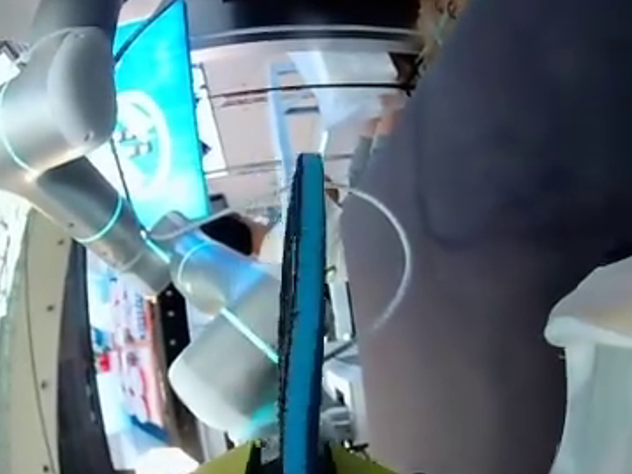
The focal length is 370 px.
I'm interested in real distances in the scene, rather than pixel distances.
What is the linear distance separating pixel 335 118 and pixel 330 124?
79mm

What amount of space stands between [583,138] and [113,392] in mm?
6571

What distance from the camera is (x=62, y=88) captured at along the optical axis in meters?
0.267

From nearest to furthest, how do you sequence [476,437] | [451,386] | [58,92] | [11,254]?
[58,92] < [476,437] < [451,386] < [11,254]

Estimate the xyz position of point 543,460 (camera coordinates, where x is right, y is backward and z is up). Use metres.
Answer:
(0.216, -0.250, -0.193)

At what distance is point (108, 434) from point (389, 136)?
6.381 m

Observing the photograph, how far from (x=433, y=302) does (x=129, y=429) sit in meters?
6.245

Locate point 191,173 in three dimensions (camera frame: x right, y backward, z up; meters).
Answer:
(-0.537, -1.554, 0.290)

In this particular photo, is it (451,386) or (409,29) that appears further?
(409,29)

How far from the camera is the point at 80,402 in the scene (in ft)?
15.371

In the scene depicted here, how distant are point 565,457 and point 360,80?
76.14 inches

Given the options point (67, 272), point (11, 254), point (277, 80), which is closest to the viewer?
point (277, 80)

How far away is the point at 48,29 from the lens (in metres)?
0.285

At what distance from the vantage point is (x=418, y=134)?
0.494 meters

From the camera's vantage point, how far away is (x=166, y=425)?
206.06 inches

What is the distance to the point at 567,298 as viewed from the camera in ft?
0.423

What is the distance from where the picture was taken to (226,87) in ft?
9.702

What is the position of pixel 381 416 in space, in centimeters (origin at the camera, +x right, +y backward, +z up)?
(15.7, -78.3, -41.0)

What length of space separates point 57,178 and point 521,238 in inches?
20.00

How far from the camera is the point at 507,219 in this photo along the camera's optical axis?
322mm

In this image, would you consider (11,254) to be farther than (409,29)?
Yes

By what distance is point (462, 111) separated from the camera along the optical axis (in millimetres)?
376

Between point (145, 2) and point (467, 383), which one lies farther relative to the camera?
point (145, 2)
